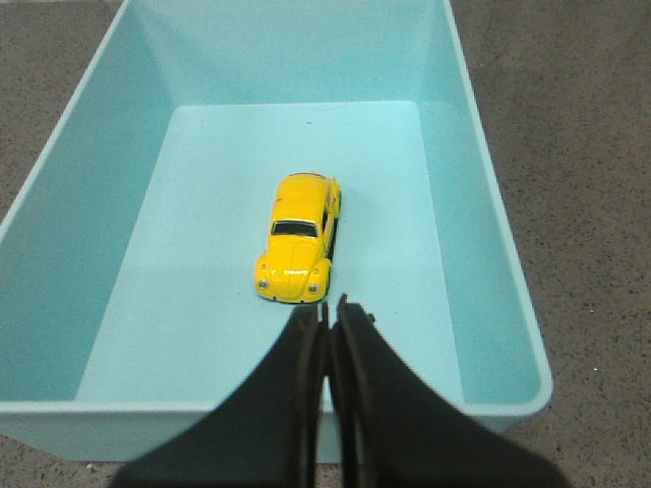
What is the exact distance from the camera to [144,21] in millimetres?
390

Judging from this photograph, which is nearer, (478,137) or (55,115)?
(478,137)

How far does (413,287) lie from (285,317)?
0.280ft

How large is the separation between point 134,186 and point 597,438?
13.09 inches

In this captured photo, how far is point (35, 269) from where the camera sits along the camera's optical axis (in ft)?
0.844

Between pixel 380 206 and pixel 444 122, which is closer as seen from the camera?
pixel 444 122

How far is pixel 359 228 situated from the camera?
14.13 inches

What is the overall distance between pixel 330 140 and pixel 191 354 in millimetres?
206

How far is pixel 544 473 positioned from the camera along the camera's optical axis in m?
0.056

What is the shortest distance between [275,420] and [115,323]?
27.9cm

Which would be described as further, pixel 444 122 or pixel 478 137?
pixel 444 122

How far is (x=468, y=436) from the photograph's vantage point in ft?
0.210

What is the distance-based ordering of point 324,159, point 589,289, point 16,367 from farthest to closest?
point 324,159
point 589,289
point 16,367

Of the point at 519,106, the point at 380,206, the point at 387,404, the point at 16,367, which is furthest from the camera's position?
the point at 519,106

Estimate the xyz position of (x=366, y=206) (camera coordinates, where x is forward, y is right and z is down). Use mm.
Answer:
(371, 30, -11)

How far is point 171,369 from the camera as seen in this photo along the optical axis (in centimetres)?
29.5

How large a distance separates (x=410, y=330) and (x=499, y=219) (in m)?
0.108

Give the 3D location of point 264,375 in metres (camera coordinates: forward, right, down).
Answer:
(0.083, -0.010, 0.026)

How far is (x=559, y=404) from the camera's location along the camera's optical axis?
274mm

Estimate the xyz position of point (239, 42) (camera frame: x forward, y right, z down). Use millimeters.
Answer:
(404, -70, -144)

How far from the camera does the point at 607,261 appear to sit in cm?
33.1

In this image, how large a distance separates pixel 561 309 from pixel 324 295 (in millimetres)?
147

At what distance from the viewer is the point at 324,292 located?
1.019ft
